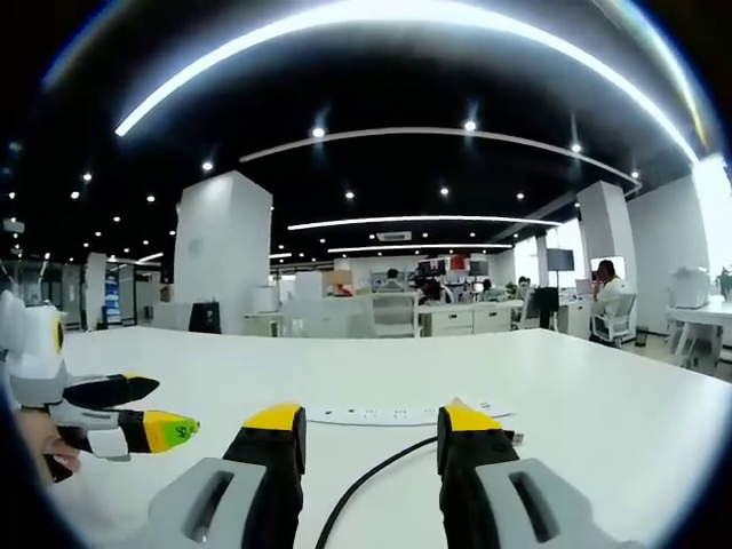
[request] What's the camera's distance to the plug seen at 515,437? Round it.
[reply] 20 cm.
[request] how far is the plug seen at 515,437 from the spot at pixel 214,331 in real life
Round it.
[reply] 282 cm.
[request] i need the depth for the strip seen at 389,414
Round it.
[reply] 32 cm.
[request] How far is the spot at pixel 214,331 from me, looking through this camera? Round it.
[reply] 228 cm.
